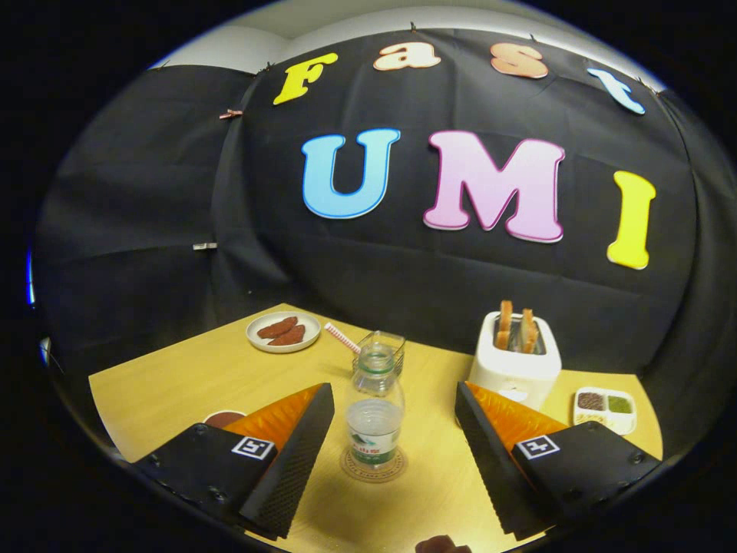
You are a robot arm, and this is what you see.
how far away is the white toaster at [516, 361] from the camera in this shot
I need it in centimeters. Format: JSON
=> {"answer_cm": 25.2}
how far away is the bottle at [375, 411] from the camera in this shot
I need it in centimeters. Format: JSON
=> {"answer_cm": 19.1}
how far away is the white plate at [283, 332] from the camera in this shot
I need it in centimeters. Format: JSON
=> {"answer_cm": 62.4}
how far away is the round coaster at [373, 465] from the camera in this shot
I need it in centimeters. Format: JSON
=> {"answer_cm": 21.9}
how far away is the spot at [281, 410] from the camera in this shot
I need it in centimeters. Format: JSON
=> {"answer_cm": 10.3}
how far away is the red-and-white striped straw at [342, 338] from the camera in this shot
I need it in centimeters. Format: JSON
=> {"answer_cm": 39.4}
